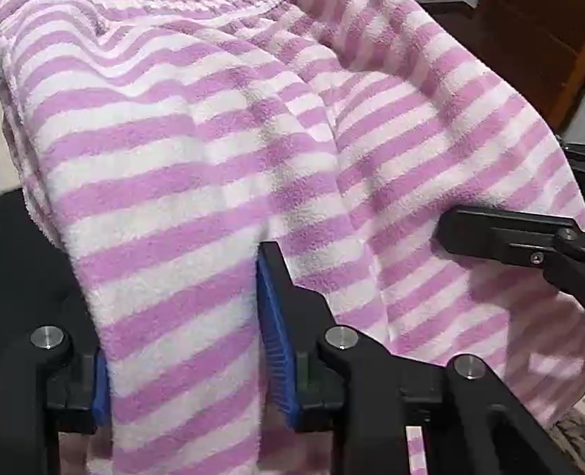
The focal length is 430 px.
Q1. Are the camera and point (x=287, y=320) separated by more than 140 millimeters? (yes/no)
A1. No.

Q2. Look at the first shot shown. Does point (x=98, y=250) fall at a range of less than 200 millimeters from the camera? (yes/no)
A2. Yes.

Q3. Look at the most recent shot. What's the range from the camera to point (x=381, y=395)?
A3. 76 millimeters or so.

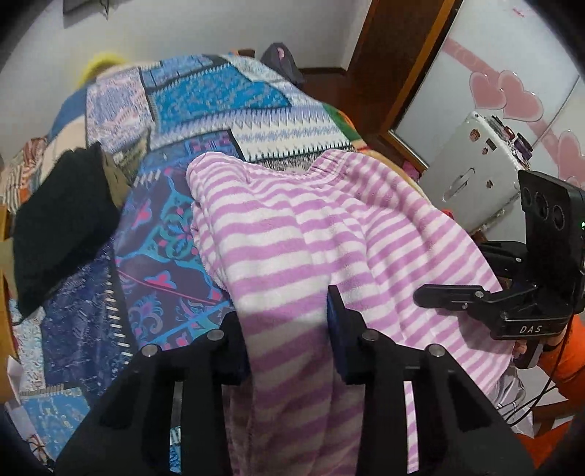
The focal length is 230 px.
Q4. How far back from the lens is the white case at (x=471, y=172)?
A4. It's roughly 664 millimeters from the lens.

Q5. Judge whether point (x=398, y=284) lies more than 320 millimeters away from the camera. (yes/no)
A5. No.

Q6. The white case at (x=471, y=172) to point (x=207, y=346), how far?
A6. I'd say 995 millimeters.

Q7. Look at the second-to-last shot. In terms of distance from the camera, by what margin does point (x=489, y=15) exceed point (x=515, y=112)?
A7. Point (x=489, y=15) is farther by 1804 millimeters.

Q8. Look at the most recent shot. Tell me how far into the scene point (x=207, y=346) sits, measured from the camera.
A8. Depth: 71 millimeters.

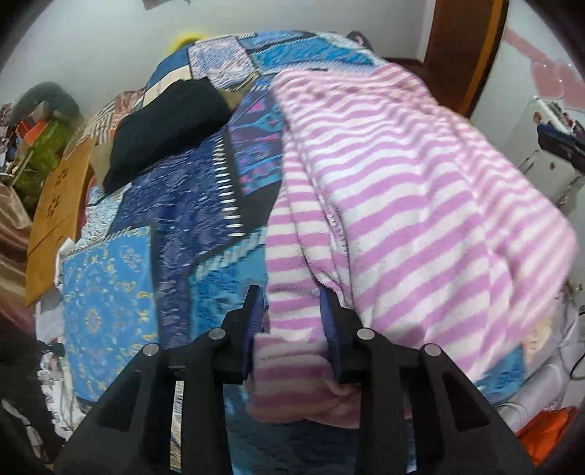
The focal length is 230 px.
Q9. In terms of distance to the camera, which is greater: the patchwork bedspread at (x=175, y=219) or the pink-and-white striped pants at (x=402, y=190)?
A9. The patchwork bedspread is further.

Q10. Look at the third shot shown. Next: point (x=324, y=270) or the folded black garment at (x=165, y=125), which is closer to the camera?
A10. point (x=324, y=270)

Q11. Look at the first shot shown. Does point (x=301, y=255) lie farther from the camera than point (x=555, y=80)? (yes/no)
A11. No.

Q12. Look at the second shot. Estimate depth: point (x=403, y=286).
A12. Maybe 152 millimeters.

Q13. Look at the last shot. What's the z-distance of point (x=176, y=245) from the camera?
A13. Around 224 millimeters.

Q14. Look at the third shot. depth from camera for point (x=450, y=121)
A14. It's roughly 170 millimeters from the lens.

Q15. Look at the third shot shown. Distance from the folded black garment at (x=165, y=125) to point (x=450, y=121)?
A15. 406 millimeters or so.

